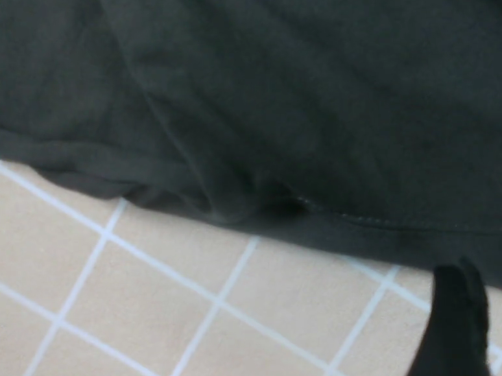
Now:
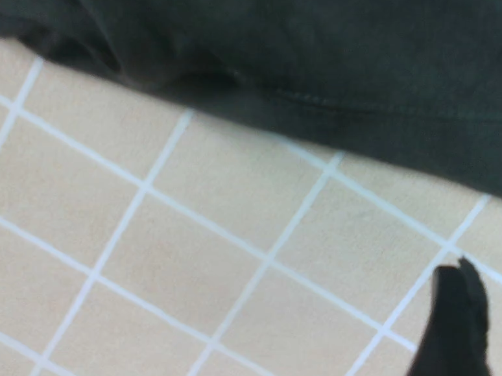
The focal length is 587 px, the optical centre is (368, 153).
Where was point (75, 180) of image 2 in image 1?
[155, 297]
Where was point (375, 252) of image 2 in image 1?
hidden
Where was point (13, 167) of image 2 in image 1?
[101, 286]
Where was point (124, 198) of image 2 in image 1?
[199, 313]
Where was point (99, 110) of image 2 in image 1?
[179, 233]
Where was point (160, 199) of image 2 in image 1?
[231, 313]
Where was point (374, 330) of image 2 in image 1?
out of view
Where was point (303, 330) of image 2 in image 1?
out of view
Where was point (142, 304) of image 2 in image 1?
out of view
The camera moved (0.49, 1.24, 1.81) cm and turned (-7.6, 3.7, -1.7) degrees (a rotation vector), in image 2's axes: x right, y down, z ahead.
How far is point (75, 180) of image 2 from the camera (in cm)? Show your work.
Match in image 1: (155, 297)
Lens distortion: small
Corrected for the turn = (155, 297) rotated by (7.6, -3.7, 1.7) degrees = (113, 212)
Parallax in x = 113 − 75 = 38 px
Pixels from centre = 113 − 368 = -255 px
Depth = (focal length × move right − pixels from centre × move ahead) / parallax = (587 × 0.49 − (-255) × 1.81) / 38 = (287.63 − (-461.55)) / 38 = 749.18 / 38 = 19.7 cm
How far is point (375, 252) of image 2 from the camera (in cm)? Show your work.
Match in image 1: hidden, so can't triangulate
Depth by eye ≈ 19.9 cm
